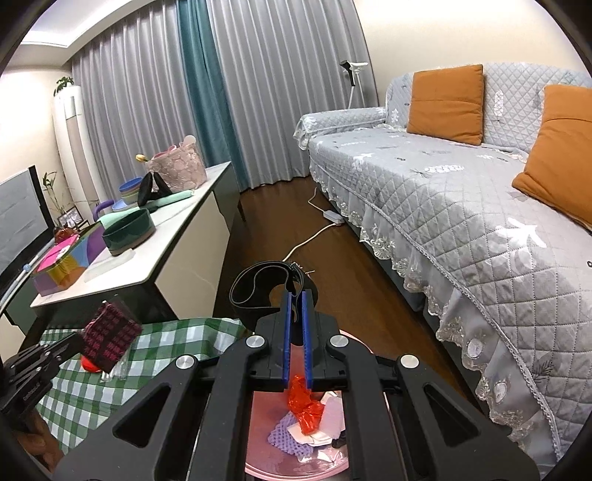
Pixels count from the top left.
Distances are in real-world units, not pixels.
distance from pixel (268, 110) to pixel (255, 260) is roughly 1.5m
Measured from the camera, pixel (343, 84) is 1.7m away.
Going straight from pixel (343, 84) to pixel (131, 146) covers 2.1m.
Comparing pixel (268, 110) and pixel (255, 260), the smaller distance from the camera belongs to pixel (255, 260).
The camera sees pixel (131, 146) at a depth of 1.7m.
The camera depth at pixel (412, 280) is 0.5m.
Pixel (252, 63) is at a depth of 1.6m.
